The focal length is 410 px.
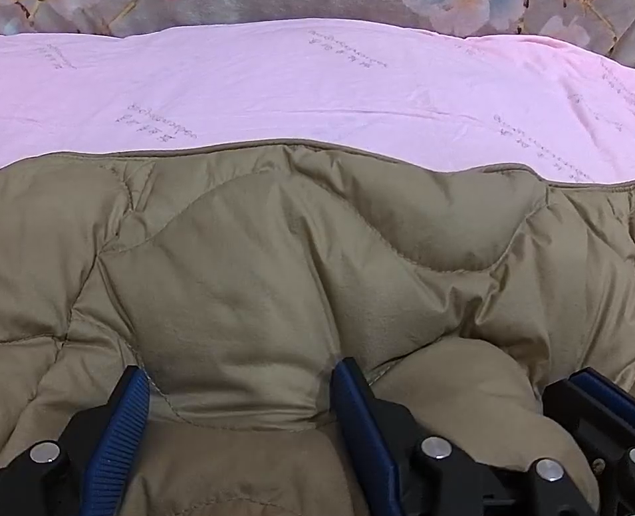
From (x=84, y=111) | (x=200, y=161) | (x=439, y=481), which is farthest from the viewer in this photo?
(x=84, y=111)

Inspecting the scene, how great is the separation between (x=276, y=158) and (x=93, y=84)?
1.114ft

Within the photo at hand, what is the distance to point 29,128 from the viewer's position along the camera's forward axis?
0.289 meters

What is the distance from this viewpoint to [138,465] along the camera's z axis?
0.084 m

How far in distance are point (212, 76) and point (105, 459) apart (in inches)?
15.19

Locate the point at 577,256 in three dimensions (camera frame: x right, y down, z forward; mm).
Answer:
(99, -1, 132)

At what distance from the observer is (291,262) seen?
11.9 cm

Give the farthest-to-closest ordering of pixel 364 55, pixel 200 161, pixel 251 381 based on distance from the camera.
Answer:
pixel 364 55, pixel 200 161, pixel 251 381

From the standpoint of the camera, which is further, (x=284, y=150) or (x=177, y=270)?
(x=284, y=150)

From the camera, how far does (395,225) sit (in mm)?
128

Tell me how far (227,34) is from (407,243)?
0.445 metres

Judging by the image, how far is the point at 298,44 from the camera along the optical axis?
1.381ft

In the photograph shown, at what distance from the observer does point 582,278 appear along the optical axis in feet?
0.424

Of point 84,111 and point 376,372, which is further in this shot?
point 84,111

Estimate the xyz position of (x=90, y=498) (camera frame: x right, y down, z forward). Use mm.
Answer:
(-40, 45, 57)

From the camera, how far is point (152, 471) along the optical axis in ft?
0.273

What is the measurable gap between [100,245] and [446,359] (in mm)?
117

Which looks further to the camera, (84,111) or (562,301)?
(84,111)

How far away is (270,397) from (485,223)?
89 mm

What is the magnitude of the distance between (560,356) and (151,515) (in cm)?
13.4

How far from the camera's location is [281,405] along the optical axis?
0.353 feet

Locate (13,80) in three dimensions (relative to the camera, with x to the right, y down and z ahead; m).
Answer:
(-0.323, -0.203, 0.326)

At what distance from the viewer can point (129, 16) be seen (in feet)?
1.540
